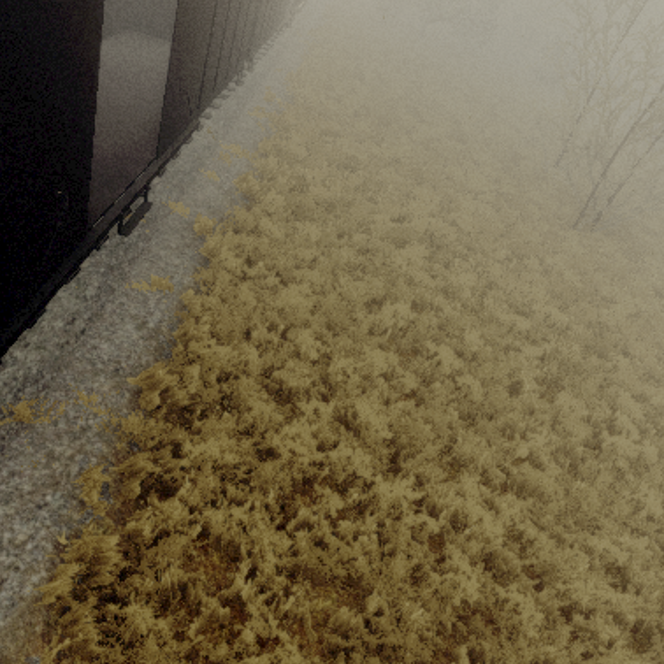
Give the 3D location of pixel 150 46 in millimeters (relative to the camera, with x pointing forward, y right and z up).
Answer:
(13866, -4822, 7580)

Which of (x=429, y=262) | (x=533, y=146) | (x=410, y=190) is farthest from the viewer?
(x=533, y=146)

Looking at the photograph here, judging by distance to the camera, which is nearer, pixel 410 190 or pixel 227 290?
pixel 227 290

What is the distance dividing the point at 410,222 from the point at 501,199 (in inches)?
163

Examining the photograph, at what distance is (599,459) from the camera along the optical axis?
9.31m

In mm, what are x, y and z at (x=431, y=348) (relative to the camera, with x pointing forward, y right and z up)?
(9630, 1654, -222)

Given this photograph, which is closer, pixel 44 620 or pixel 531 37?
pixel 44 620

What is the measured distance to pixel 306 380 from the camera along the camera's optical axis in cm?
830

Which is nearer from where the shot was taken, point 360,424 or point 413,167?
point 360,424

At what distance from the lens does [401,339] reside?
1018 cm

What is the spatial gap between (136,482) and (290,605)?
2.04 meters

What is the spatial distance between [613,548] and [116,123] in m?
9.93

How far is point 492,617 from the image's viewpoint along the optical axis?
6900mm

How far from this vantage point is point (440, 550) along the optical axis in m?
7.34

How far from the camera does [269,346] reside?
873 cm

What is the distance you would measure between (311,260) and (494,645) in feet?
23.9

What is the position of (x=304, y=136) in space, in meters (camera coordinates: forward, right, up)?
(16.12, -0.82, 5.89)

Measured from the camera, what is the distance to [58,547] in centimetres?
551

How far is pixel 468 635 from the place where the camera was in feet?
21.8

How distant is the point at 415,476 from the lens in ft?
25.7

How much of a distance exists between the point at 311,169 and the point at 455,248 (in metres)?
4.36

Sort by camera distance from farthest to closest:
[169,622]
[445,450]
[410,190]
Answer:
1. [410,190]
2. [445,450]
3. [169,622]

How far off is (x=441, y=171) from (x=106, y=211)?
1292cm
